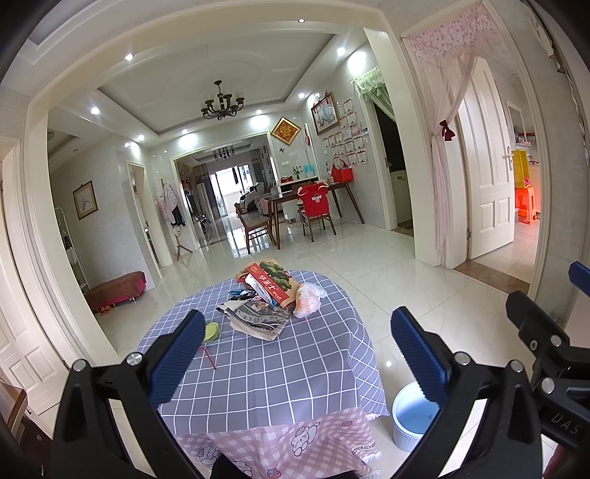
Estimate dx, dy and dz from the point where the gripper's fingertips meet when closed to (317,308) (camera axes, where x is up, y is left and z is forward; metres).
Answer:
(-0.084, -0.039, 0.290)

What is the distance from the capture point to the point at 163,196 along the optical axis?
3631mm

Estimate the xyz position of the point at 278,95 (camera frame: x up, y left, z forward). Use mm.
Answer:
(2744, 336, 3456)

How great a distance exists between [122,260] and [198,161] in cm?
300.1

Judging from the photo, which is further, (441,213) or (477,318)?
(441,213)

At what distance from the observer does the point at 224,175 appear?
16.176ft

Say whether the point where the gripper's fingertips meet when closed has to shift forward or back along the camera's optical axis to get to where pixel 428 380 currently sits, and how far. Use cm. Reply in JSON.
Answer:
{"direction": "back", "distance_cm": 6.4}

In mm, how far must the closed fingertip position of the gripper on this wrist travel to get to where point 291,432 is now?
255

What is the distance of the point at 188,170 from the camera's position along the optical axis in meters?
4.58

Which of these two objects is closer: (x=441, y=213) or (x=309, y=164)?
(x=441, y=213)

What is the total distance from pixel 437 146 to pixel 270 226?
2.46 m

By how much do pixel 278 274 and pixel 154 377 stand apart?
0.48 meters

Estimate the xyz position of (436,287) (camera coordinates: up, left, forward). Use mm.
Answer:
(-303, -1028, 1438)

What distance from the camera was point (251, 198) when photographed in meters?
5.05

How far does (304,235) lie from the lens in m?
3.49

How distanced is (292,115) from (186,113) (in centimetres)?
219.6

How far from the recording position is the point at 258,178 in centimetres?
507.3

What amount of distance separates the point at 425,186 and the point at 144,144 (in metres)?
4.46

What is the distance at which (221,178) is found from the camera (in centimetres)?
492.7

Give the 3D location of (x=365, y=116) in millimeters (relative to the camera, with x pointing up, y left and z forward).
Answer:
(1635, -850, 2426)

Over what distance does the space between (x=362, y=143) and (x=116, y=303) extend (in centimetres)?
415.9

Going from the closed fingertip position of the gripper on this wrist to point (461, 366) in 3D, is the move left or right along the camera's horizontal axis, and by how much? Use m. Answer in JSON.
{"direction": "right", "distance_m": 0.060}

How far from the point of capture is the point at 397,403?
570mm

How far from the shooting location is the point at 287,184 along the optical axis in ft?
14.32

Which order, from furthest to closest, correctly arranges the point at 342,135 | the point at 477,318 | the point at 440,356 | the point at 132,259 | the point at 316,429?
1. the point at 342,135
2. the point at 132,259
3. the point at 477,318
4. the point at 316,429
5. the point at 440,356

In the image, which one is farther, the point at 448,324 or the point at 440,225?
the point at 440,225

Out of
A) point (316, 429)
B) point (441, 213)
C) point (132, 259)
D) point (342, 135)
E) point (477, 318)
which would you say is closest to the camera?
point (316, 429)
